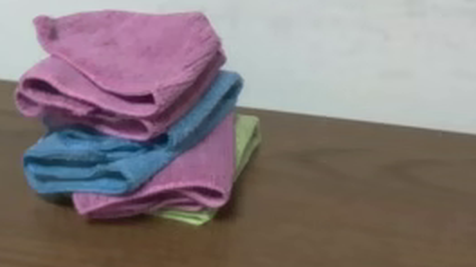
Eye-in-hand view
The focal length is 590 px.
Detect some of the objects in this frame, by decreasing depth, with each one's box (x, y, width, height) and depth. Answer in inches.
green towel: [153, 114, 108, 112], 20.1 in
pink towel: [72, 114, 162, 104], 16.0 in
pink towel: [16, 11, 209, 128], 15.9 in
blue towel: [23, 70, 220, 125], 15.7 in

